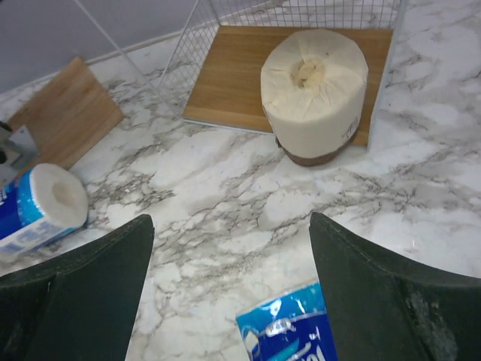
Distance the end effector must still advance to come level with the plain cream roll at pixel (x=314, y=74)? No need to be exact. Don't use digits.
One hundred ninety-seven millimetres
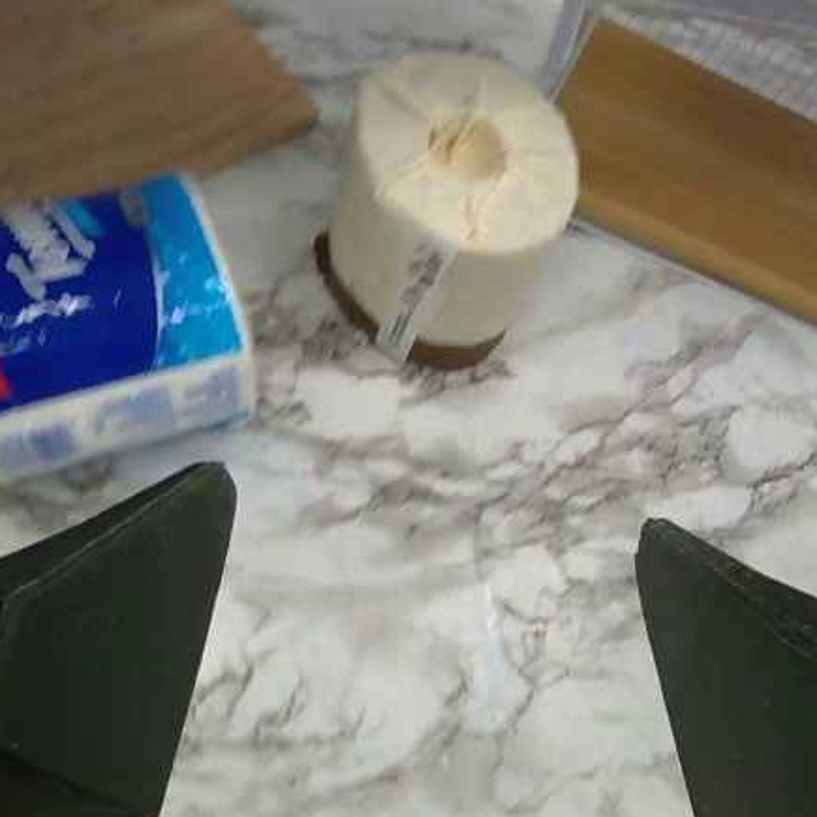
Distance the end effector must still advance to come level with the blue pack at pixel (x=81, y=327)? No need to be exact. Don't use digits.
One hundred twenty-six millimetres
